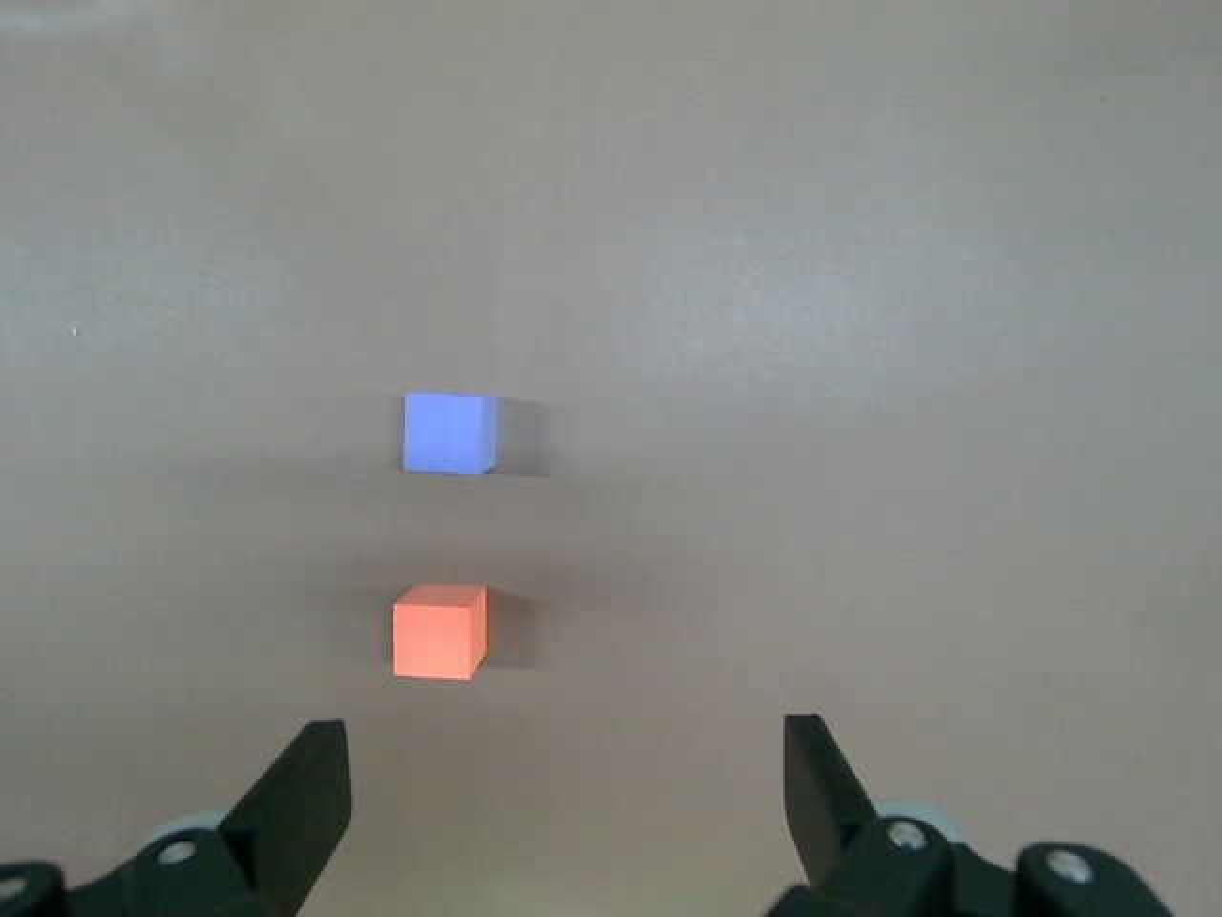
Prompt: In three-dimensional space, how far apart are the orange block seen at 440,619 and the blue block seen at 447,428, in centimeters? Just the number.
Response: 15.2

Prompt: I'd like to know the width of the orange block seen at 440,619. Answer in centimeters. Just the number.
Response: 7.3

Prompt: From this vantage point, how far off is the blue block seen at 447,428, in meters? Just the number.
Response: 0.565

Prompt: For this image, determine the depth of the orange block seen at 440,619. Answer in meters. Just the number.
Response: 0.586

